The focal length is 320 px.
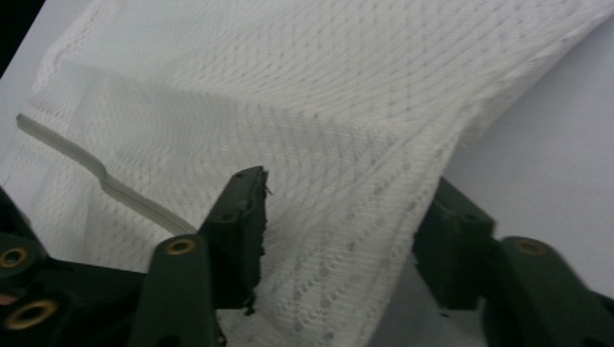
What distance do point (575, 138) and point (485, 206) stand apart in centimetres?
3.4

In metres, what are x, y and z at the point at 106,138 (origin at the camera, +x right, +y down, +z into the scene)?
(-0.142, -0.025, 0.222)

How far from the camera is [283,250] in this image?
11.6 cm

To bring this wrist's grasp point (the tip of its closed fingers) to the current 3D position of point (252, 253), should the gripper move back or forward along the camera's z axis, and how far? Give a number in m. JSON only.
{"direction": "back", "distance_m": 0.031}

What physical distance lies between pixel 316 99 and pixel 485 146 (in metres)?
0.07

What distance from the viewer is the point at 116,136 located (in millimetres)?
217

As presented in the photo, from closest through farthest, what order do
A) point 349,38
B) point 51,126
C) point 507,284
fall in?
point 507,284 < point 349,38 < point 51,126

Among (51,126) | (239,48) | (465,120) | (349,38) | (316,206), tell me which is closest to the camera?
(465,120)

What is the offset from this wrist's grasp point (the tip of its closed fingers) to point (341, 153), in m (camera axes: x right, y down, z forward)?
(0.004, -0.014, 0.002)

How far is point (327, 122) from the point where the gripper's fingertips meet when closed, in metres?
0.03

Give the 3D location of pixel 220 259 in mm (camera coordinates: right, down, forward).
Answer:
(-20, 21, 75)

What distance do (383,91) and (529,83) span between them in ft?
0.15

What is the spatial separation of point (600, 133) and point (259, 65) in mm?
149

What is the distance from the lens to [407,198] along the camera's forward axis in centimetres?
8.2

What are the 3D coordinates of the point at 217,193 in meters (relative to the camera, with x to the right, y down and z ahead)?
(-0.045, 0.010, 0.159)

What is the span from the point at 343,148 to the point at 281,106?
0.05m

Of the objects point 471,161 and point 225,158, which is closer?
point 471,161

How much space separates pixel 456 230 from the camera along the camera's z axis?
0.228 ft

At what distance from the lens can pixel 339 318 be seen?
0.284 feet

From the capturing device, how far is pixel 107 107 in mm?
232

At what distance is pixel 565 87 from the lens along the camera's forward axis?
10.6 cm

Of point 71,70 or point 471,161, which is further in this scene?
point 71,70

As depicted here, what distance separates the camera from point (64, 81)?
0.28 m

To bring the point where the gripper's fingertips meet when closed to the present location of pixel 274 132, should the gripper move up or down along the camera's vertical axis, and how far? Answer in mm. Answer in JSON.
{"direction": "up", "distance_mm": 25}

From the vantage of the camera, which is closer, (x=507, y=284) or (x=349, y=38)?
(x=507, y=284)

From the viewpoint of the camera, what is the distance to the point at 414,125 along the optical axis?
0.10 metres

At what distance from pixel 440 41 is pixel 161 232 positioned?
0.531 feet
